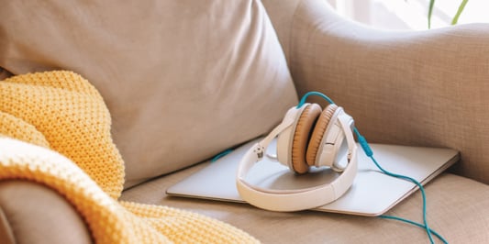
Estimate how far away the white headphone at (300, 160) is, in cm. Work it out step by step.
Opposite edges: (237, 166), (357, 166)
Real size parallel to the image plane ≈ 15.2 cm
Size in pixels = 357 − 237 = 120 px
Focal length ≈ 1100 px
Depth = focal length × real size ÷ size in pixels = 1100 × 15.2 ÷ 120 = 139.3 cm
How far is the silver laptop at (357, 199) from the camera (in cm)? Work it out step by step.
Opposite edges: (166, 192), (458, 153)
Real size parallel to the image plane ≈ 38.7 cm
Size in pixels = √((458 − 166)² + (192 − 153)²) = 295 px
Depth = focal length × real size ÷ size in pixels = 1100 × 38.7 ÷ 295 = 144.3 cm
